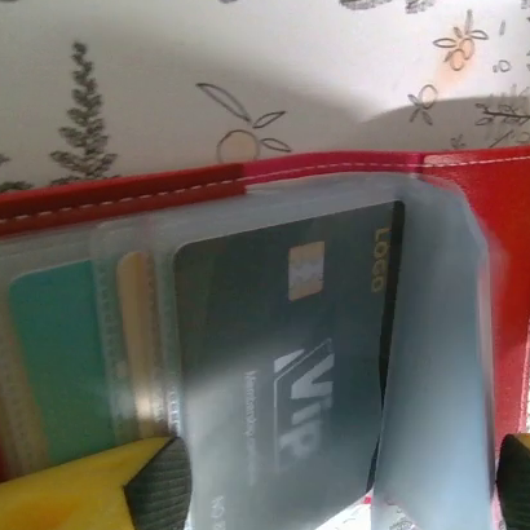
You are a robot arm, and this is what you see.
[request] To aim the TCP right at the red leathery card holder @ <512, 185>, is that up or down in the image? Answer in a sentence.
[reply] Aiming the end effector at the red leathery card holder @ <512, 185> requires, in the camera image, a move up.
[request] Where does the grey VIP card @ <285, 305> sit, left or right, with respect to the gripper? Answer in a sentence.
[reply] For alignment with the grey VIP card @ <285, 305>, the direction of travel is left.
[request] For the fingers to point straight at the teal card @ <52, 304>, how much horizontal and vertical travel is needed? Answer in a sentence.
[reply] The horizontal and vertical correction to target the teal card @ <52, 304> is 4.4 centimeters left and 3.5 centimeters up.
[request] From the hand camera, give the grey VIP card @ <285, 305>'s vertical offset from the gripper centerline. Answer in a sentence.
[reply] In the gripper's frame, the grey VIP card @ <285, 305> sits relative to its pointing line, up or down, at 2.2 centimeters up.
